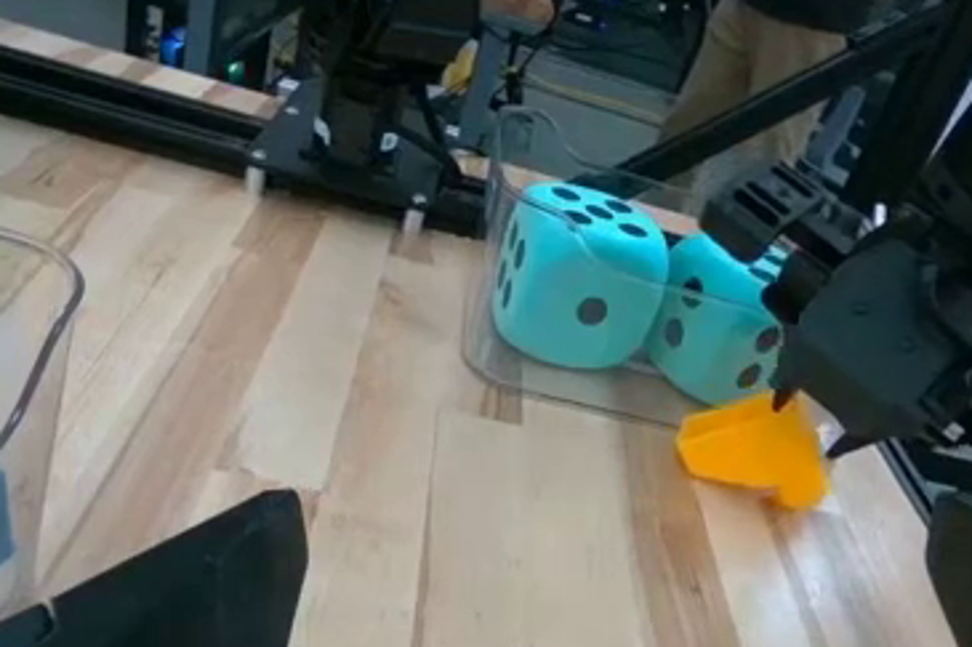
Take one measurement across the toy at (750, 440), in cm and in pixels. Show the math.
True size ~ 7.3 cm
Opposite edges: (685, 418), (824, 465)
Apparent size = sqrt((824 - 685)**2 + (465 - 418)**2) = 147 px
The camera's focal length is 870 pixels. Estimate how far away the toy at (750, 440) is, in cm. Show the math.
Depth = focal length * true size / apparent size = 870 * 7.3 / 147 = 43.2 cm
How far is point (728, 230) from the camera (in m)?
0.36
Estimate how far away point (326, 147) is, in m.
0.59
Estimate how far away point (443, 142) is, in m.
0.62
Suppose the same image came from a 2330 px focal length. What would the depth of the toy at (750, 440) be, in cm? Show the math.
Depth = focal length * true size / apparent size = 2330 * 7.3 / 147 = 115.7 cm
